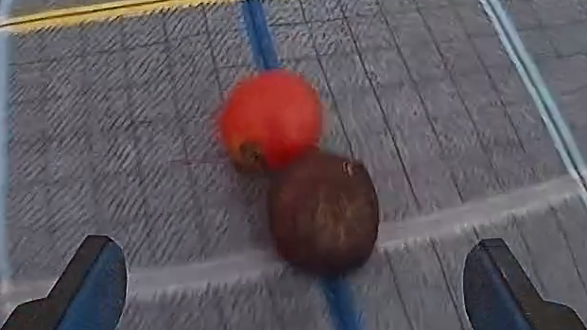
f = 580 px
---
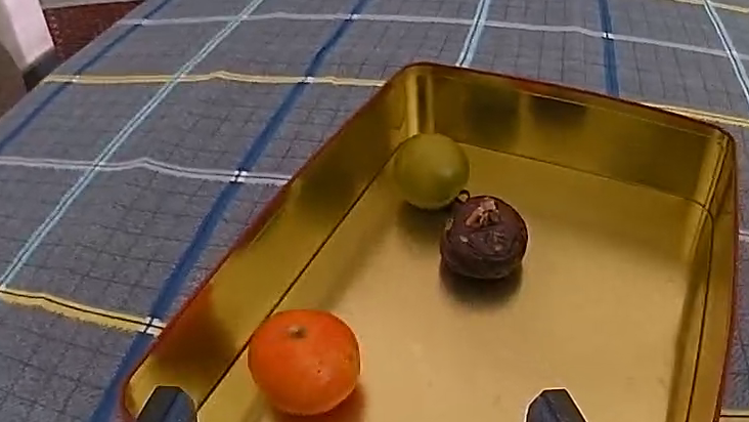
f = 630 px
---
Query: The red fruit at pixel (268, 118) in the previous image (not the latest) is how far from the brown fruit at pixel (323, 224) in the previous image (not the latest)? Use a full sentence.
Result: The red fruit at pixel (268, 118) in the previous image (not the latest) lies at a distance from the brown fruit at pixel (323, 224) in the previous image (not the latest) of about 1.4 inches.
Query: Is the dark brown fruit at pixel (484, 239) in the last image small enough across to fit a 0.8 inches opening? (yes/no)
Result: no
